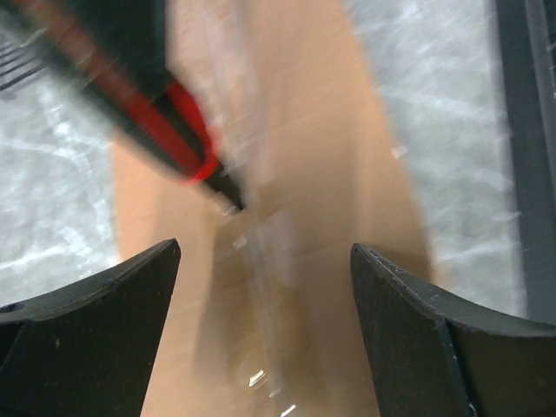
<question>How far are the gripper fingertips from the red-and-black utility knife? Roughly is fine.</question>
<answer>about 95 mm</answer>
